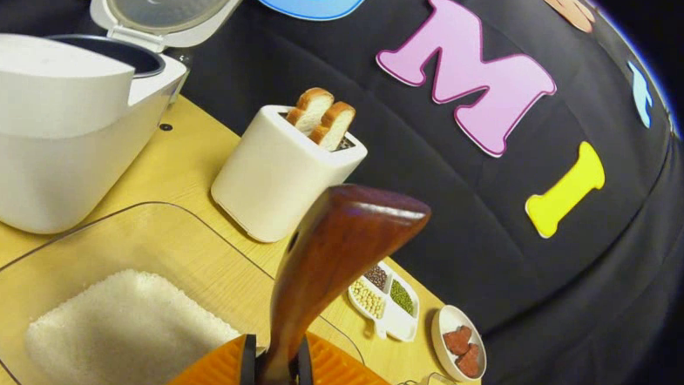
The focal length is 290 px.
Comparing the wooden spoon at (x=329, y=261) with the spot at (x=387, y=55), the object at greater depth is the spot at (x=387, y=55).
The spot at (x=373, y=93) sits 23.1 in from the camera.
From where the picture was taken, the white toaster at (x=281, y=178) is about 12.2 in away.
